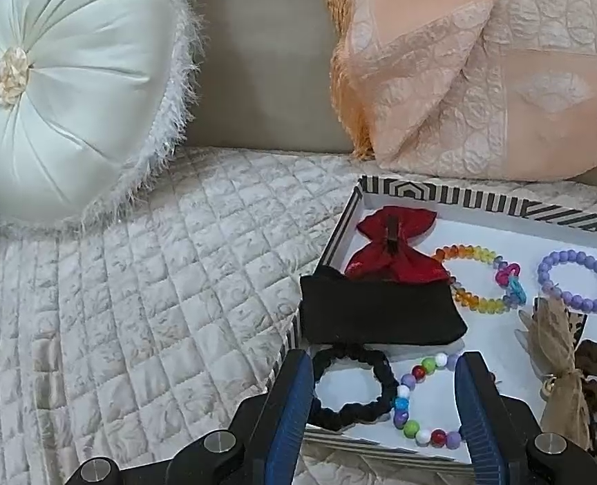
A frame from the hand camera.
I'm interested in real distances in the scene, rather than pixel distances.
Point (x=86, y=27) and point (x=516, y=117) sit about 443 mm from each other.
Point (x=429, y=278) has a depth from the camera of 285 mm.
In the real scene, point (x=384, y=36) and point (x=508, y=236) are separated by 211 mm, point to point.
In camera coordinates, point (x=86, y=27) has a depth of 358 mm.
The distance from the camera to point (x=61, y=229) comes out to 438 mm.
The depth of point (x=384, y=36) is 345 mm.
From where the picture was taken, point (x=508, y=236) is about 339 mm away.
